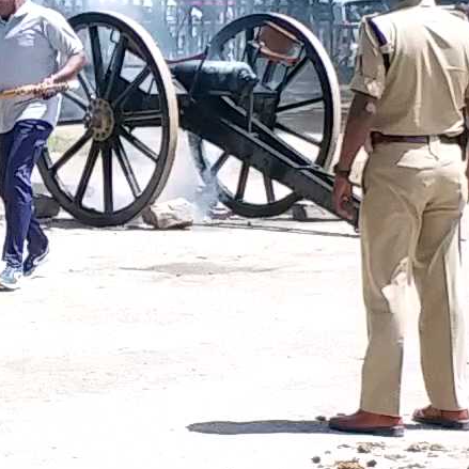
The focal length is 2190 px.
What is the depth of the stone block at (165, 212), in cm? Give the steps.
Opposite edges: (141, 215), (196, 211)
Physical span ≈ 32.8 cm
Span in the image = √((196 − 141)² + (215 − 211)²) = 55 px
Depth = focal length × physical span ÷ span in the image = 2190 × 32.8 ÷ 55 = 1306.0 cm
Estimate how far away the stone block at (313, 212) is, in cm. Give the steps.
Opposite edges: (290, 215), (338, 217)
Physical span ≈ 30.5 cm
Span in the image = √((338 − 290)² + (217 − 215)²) = 48 px
Depth = focal length × physical span ÷ span in the image = 2190 × 30.5 ÷ 48 = 1391.6 cm
